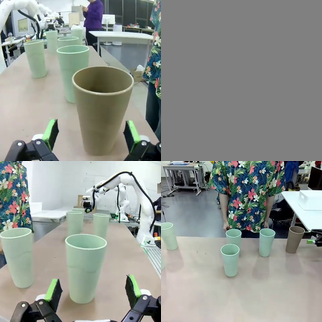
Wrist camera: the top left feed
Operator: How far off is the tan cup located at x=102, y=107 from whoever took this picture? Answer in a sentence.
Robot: It's roughly 14 cm from the lens.
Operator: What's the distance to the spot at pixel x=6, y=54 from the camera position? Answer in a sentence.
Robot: That's 241 cm.
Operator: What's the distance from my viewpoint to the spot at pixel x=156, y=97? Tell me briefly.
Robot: 64 cm or so.
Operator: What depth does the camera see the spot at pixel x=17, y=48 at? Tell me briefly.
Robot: 241 cm.
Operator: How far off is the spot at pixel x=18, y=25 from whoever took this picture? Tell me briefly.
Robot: Close to 295 cm.
